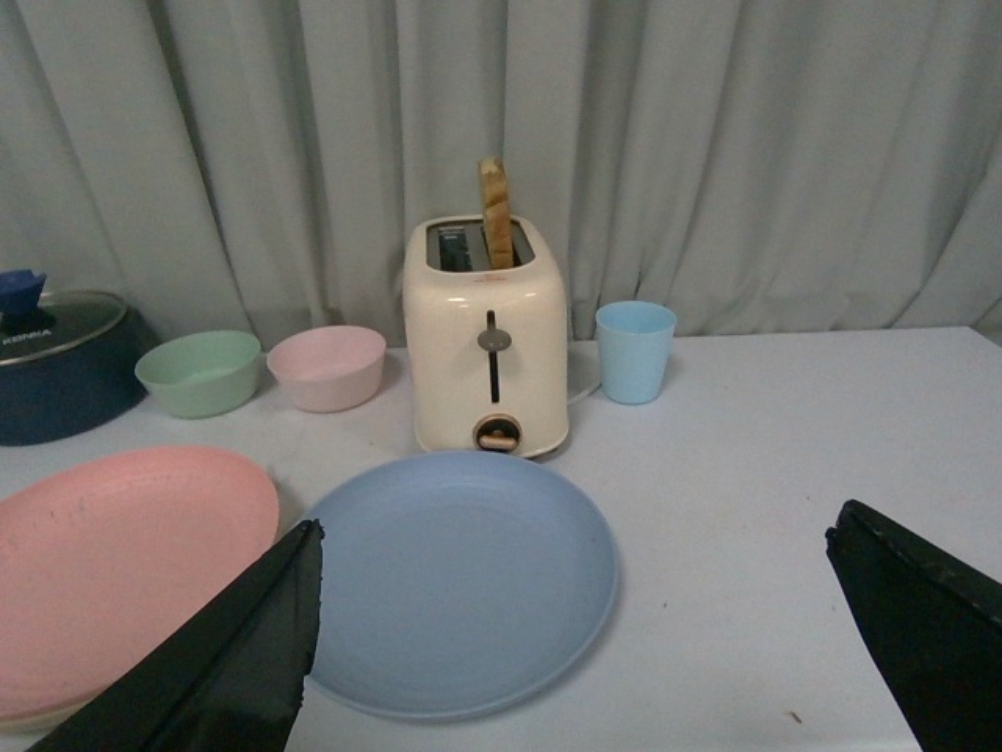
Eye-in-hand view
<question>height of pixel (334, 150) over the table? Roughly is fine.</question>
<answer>Approximately 9 in.</answer>
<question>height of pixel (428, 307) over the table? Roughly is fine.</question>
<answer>Approximately 6 in.</answer>
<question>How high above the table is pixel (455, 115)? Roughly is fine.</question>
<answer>Approximately 10 in.</answer>
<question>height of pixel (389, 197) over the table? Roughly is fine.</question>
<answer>Approximately 7 in.</answer>
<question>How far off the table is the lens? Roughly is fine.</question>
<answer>Approximately 13 in.</answer>
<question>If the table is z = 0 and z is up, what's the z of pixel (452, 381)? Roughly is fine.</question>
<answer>Approximately 4 in.</answer>
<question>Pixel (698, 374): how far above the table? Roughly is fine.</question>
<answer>Approximately 0 in.</answer>
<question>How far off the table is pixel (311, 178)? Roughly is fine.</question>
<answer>Approximately 8 in.</answer>
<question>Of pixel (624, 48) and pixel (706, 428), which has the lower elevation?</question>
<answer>Pixel (706, 428).</answer>
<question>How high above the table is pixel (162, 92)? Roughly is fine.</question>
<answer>Approximately 11 in.</answer>
